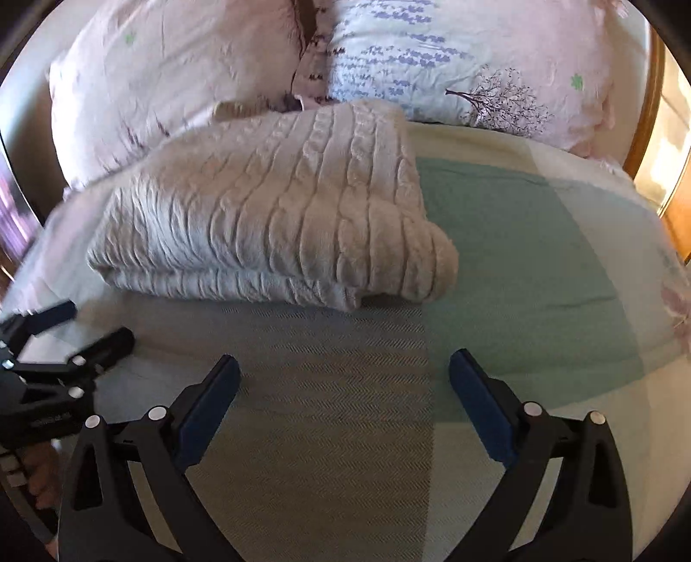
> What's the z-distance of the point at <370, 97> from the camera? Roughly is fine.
0.25 m
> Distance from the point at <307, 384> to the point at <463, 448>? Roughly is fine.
0.07 m
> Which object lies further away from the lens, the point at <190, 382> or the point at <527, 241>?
the point at <527, 241>
